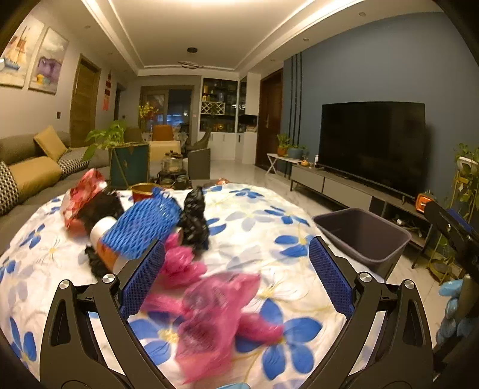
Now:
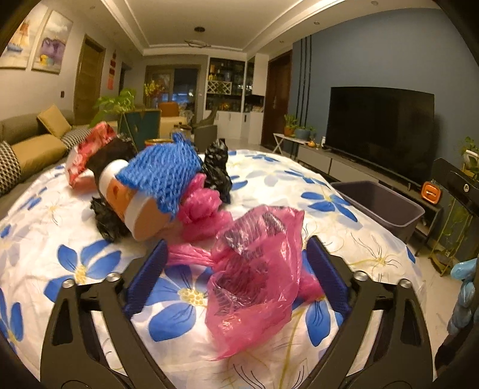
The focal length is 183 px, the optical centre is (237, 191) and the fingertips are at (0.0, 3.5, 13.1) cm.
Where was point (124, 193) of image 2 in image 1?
[110, 253]
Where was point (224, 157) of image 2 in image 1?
[200, 206]
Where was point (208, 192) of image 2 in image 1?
[180, 250]
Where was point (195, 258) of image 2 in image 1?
[169, 307]
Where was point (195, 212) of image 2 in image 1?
[169, 268]
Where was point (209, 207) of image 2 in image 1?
[181, 264]
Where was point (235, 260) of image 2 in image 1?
[195, 317]
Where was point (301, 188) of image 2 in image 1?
[276, 231]
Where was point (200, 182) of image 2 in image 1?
[174, 240]
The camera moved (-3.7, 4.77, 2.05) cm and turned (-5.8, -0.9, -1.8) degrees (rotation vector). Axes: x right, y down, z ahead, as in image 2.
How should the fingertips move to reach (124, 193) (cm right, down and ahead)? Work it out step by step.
In image 1: (110, 253)
Lens distortion: too large to triangulate
Estimated depth ~ 15.6 cm
Right of the camera ~ -11.3 cm
Down from the camera ~ 0.3 cm
From the fingertips = (right, down, depth) - fingertips = (-11.3, 0.3, 15.6) - (0.0, 3.5, 13.1) = (-11.3, -3.2, 2.5) cm
Would the fingertips close on that exact spot? no
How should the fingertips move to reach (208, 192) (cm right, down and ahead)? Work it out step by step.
In image 1: (180, 250)
Lens distortion: too large to triangulate
Estimated depth ~ 20.0 cm
Right of the camera = (x - centre x) * depth / focal length = (208 - 237) * 20.0 / 183 = -3.2 cm
Down from the camera = (y - centre y) * depth / focal length = (192 - 191) * 20.0 / 183 = 0.1 cm
From the fingertips = (right, down, depth) - fingertips = (-3.2, 0.1, 20.0) - (0.0, 3.5, 13.1) = (-3.2, -3.4, 6.9) cm
Would the fingertips close on that exact spot? no
